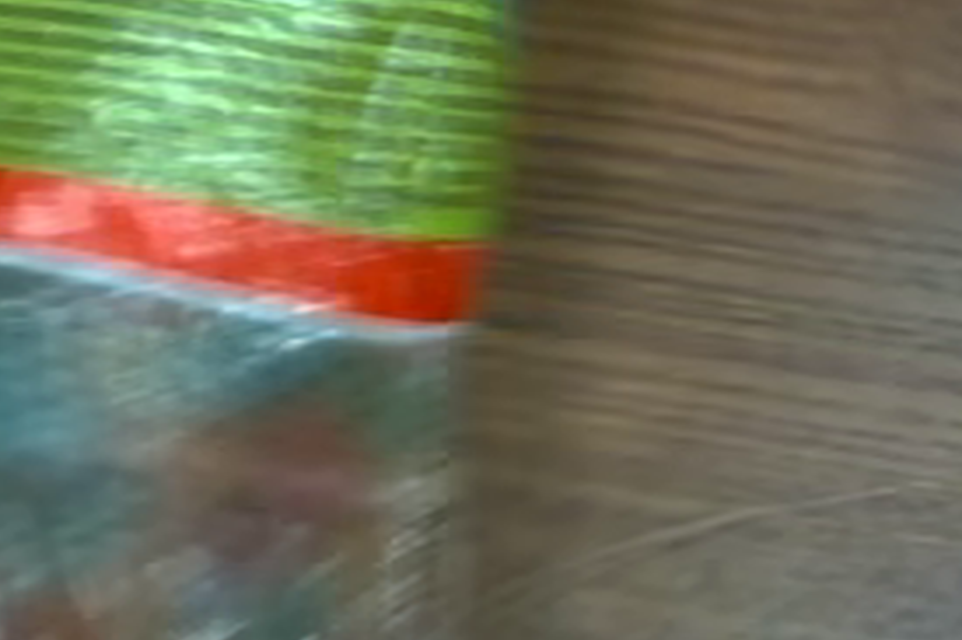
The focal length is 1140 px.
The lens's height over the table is 129 mm.
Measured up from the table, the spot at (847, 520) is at 0 mm.
